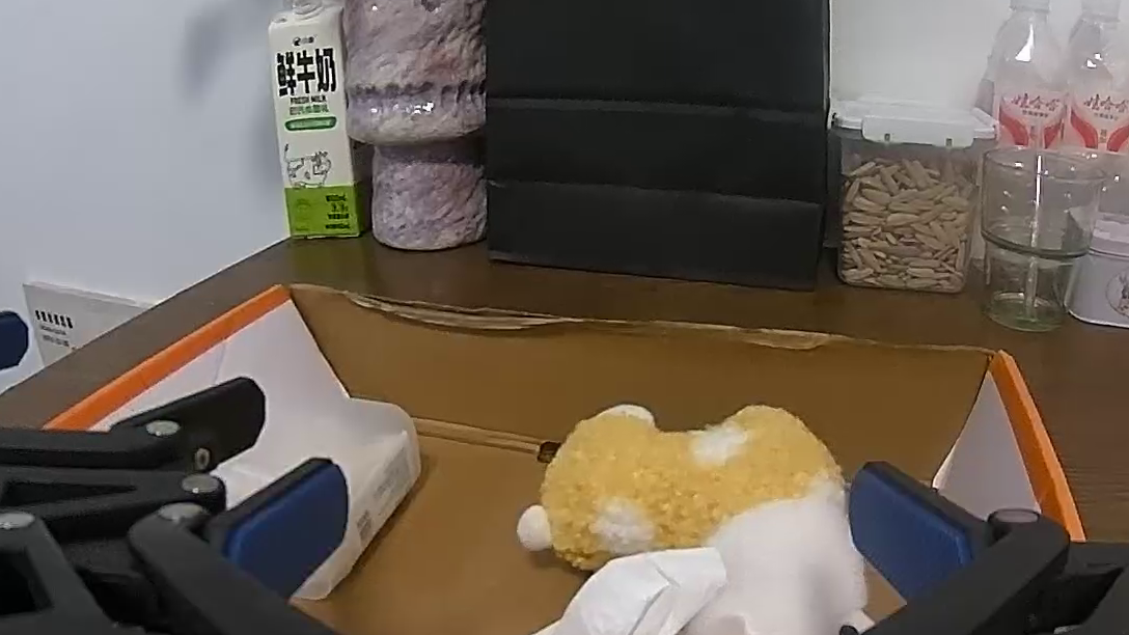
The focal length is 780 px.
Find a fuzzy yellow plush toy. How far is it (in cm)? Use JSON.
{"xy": [626, 487], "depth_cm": 24.9}
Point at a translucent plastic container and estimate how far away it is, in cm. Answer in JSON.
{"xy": [908, 159], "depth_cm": 49.5}
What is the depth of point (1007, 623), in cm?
6.9
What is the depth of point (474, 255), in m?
0.63
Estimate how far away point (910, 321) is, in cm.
48.5
